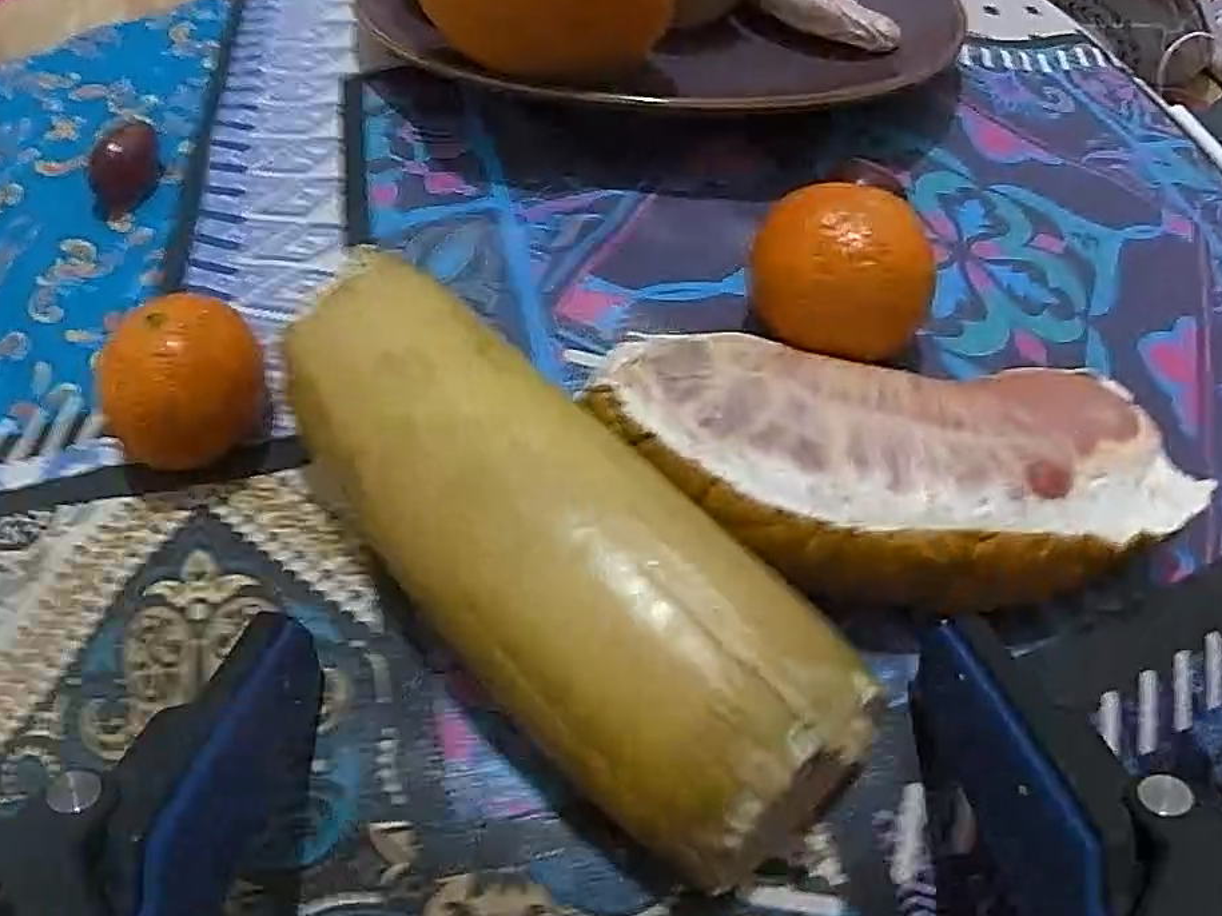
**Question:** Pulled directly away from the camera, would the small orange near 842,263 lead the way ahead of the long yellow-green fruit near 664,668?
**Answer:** yes

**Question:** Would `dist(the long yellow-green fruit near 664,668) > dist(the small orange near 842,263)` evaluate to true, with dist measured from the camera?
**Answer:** no

